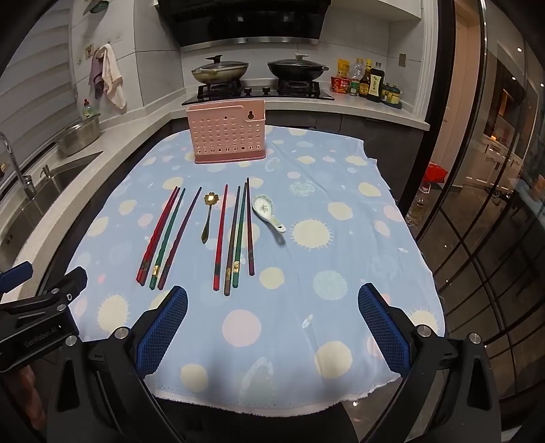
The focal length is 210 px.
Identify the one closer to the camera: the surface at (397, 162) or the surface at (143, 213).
Should be the surface at (143, 213).
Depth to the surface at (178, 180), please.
44.6 cm, roughly.
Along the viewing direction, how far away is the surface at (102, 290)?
24.4 cm.
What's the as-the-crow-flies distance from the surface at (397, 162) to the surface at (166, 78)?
Roughly 141.9 cm in a straight line.
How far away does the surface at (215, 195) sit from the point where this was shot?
Around 39.0 cm.
